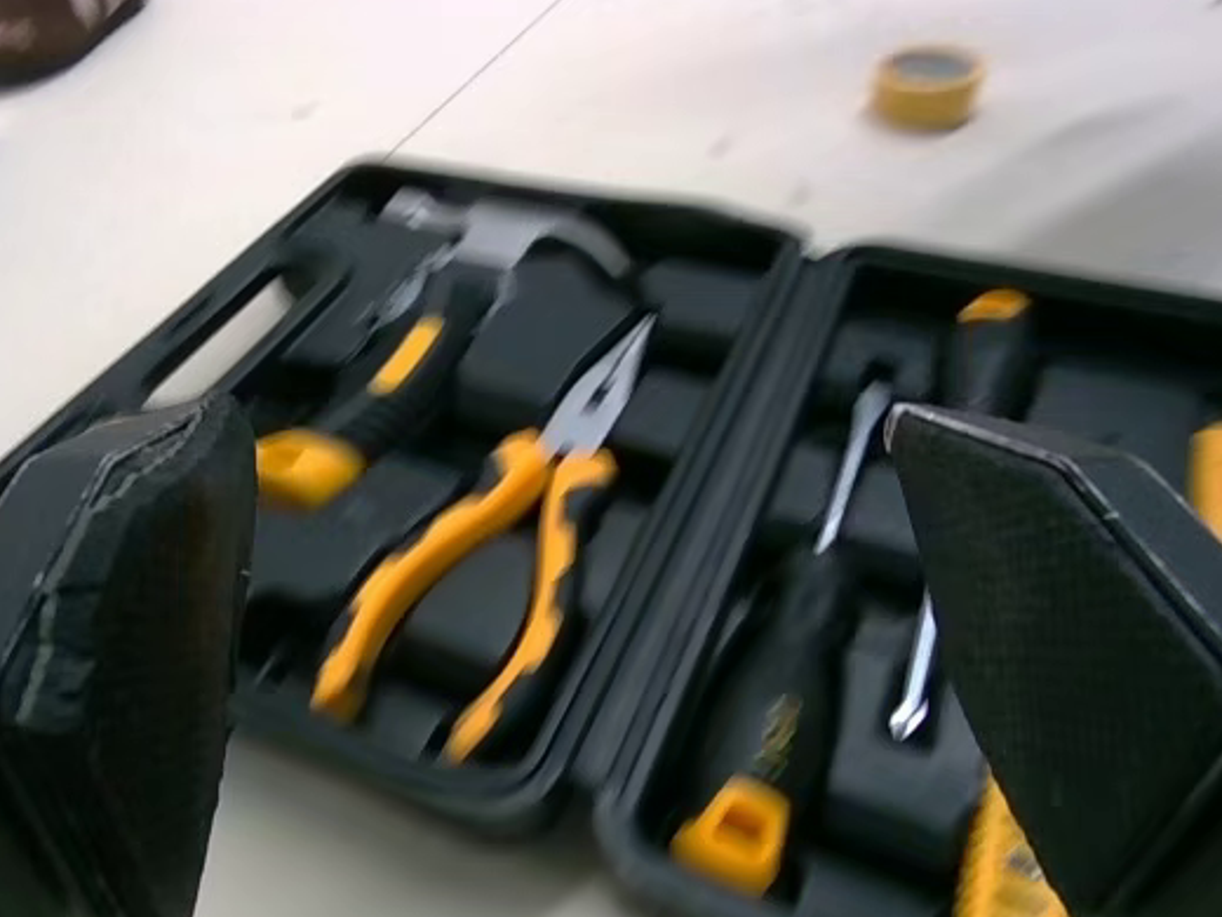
Q: Suppose a robot must pull the tape roll, not push it, so it ends up further off-centre in the image. Which side of the tape roll should the gripper hold, right or left?
A: Right
Q: If the photo were rotated a quarter turn clockwise, would the tape roll end up nearer the bottom or top?
A: Bottom
